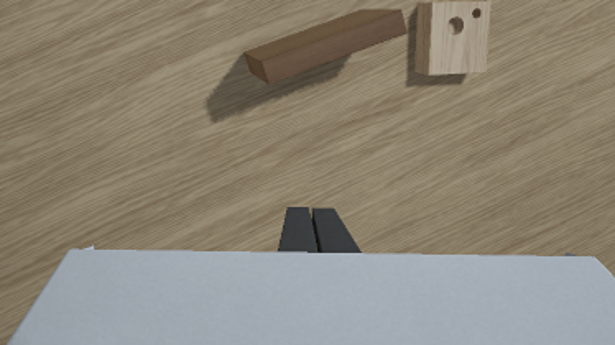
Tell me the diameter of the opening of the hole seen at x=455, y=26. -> 2 centimetres
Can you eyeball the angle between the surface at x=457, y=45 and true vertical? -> 90 degrees
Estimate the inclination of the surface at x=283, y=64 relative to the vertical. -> 89 degrees
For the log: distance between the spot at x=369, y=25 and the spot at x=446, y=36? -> 13 centimetres
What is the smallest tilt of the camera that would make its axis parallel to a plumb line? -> 24 degrees
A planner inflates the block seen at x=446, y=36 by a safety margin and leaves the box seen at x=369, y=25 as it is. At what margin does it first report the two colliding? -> 6 centimetres
